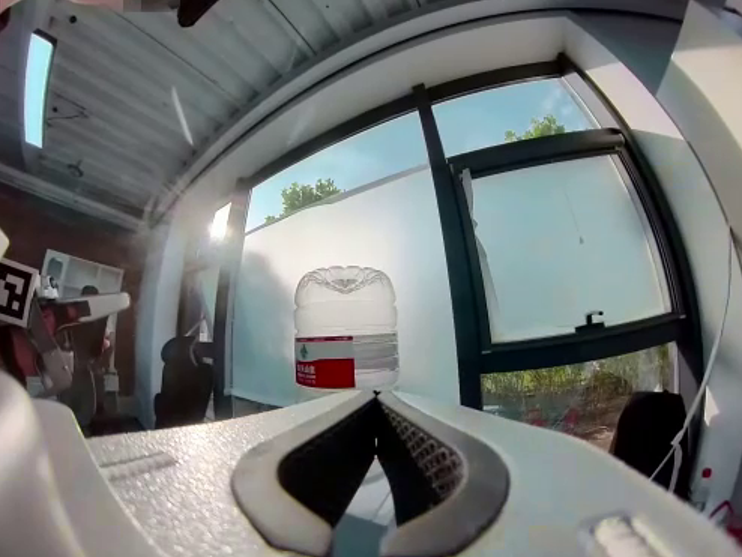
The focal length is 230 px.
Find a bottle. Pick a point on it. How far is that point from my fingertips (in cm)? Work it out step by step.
Where the fingertips would meet: at (367, 388), depth ≈ 10.7 cm
Bottle: at (346, 313), depth ≈ 43.6 cm
Ahead = object depth - fingertip depth = 43.6 - 10.7 = 32.9 cm
Right of the fingertips ≈ -6.1 cm
Down from the fingertips ≈ 0.9 cm
Distance = √(ahead² + right² + down²) = √(32.9² + (-6.1)² + 0.9²) = 33.5 cm
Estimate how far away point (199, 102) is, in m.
1.220
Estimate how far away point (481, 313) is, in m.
0.801
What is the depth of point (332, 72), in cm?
109.5
